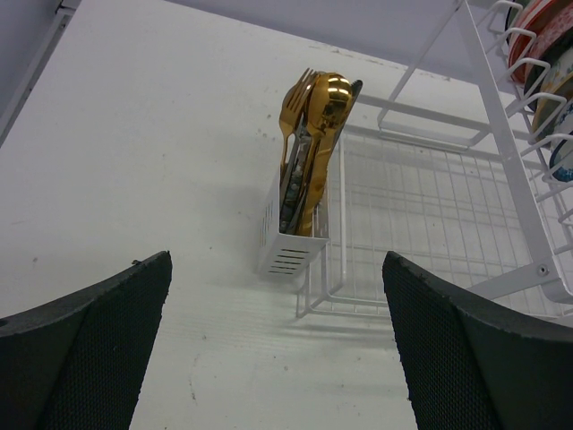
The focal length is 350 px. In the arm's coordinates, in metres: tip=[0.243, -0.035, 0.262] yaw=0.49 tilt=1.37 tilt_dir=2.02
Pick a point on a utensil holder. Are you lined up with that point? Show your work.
Utensil holder: pixel (285, 254)
Going straight down, the gripper lands at: (223, 359)
Error right in the image ≈ 0.047 m
Error up in the image ≈ 0.092 m
Image right, in the arm's axes = (cos(yaw), sin(yaw)) = (cos(0.49), sin(0.49)) = (0.882, 0.471)
Image up, in the arm's axes = (-sin(yaw), cos(yaw)) = (-0.471, 0.882)
Move = error right · image right + error up · image up = 0.047 · (0.882, 0.471) + 0.092 · (-0.471, 0.882) = (-0.002, 0.103) m
Goal = tip + move = (0.243, -0.035) + (-0.002, 0.103) = (0.241, 0.068) m
Length of the move = √((-0.002)² + 0.103²) = 0.103 m
Lined up (within 0.02 m)? 0.103 ≥ 0.02, so no
